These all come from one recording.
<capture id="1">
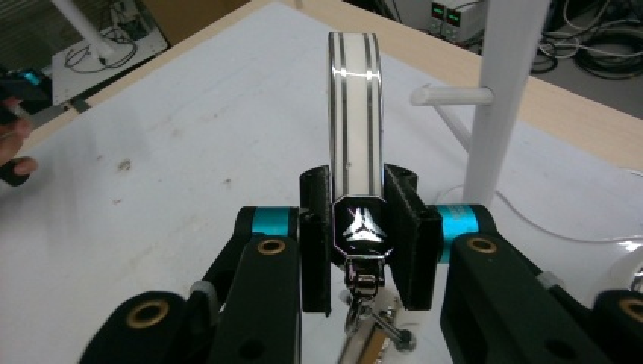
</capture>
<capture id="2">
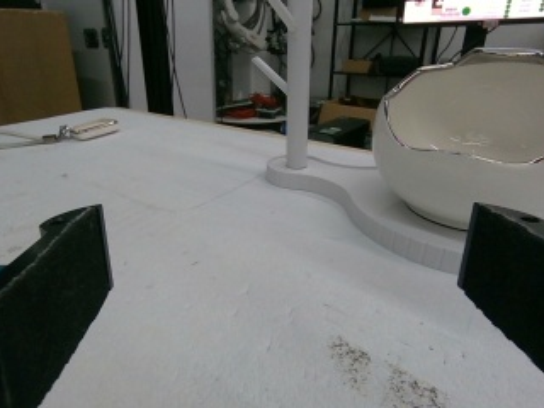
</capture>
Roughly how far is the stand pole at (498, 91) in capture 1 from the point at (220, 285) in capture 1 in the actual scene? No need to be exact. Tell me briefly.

Looks like 14 centimetres.

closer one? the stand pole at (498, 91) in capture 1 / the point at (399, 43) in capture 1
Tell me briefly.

I'd say the stand pole at (498, 91) in capture 1.

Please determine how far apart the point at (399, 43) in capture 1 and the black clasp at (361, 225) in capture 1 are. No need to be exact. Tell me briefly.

Looks like 41 centimetres.

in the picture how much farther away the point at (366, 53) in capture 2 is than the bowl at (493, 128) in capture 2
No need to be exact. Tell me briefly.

Around 280 centimetres, I think.

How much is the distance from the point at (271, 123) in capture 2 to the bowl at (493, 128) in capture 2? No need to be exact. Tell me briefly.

They're about 284 centimetres apart.

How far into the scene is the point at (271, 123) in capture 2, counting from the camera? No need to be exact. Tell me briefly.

305 centimetres or so.

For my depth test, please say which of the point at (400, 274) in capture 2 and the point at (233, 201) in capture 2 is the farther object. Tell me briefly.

Probably the point at (233, 201) in capture 2.

